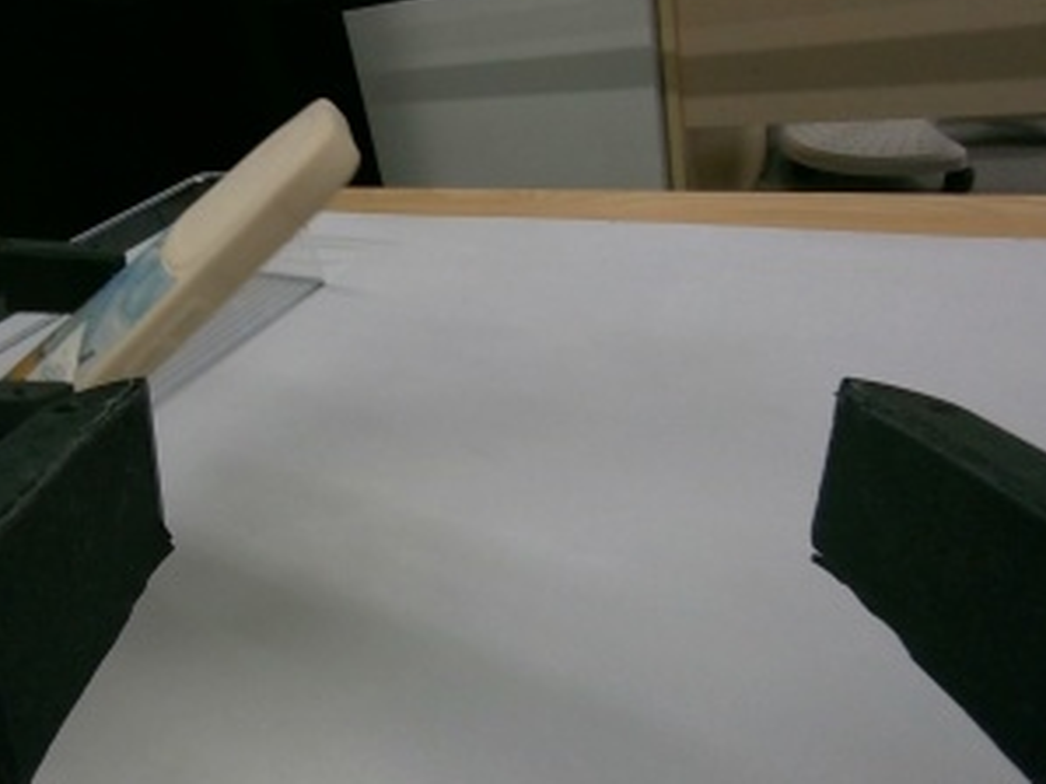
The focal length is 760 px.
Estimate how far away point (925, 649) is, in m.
0.082
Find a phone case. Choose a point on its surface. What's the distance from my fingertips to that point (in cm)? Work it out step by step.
Where the fingertips would meet: pixel (477, 421), depth ≈ 11.2 cm
Phone case: pixel (239, 208), depth ≈ 18.1 cm
Forward = object depth − fingertip depth = 18.1 − 11.2 = 6.9 cm
Right of the fingertips ≈ -5.1 cm
Down from the fingertips ≈ -4.6 cm
Distance = √(forward² + right² + down²) = √(6.9² + (-5.1)² + (-4.6)²) = 9.7 cm
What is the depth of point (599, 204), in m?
0.550
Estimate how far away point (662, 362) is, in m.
0.335
